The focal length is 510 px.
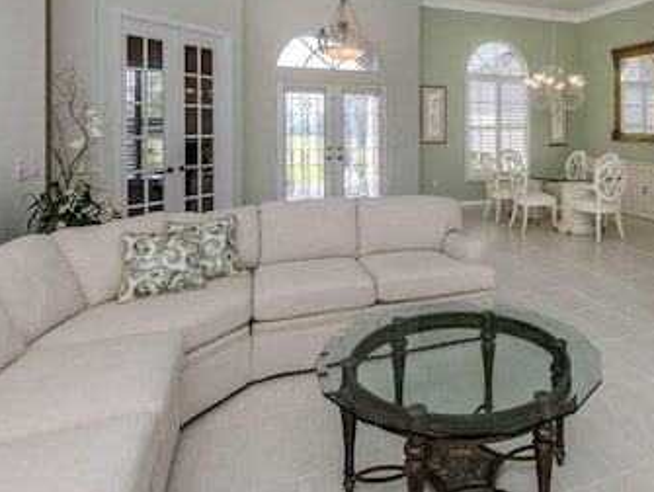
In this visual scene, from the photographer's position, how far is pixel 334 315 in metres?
2.96

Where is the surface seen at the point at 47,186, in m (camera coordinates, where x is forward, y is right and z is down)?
(3.46, -1.65, -0.40)

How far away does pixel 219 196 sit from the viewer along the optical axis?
5.84 metres

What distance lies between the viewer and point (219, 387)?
8.95ft

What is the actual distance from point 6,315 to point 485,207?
6.93 meters

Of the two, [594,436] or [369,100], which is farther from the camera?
[369,100]

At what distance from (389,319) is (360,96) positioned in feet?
17.0

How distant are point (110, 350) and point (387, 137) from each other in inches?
216

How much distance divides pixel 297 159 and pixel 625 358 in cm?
495

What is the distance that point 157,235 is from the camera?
2958 mm

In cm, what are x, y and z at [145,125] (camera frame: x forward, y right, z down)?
(497, -162, -115)

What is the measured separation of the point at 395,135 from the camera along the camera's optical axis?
7.09m

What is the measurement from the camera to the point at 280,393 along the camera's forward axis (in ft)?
9.39

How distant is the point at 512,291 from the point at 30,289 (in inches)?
125

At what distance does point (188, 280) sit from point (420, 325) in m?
1.26

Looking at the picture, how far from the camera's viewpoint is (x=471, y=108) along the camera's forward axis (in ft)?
26.0

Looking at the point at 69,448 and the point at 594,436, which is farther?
the point at 594,436

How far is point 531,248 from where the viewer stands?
5436 millimetres

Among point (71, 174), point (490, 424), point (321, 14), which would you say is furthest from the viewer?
point (321, 14)

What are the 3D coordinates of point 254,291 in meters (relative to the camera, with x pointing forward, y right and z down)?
(2.90, -0.35, 0.22)

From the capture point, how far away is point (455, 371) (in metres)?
2.09

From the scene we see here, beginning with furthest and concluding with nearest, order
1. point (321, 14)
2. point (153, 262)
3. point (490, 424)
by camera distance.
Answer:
point (321, 14) > point (153, 262) > point (490, 424)

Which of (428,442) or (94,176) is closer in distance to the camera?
(428,442)
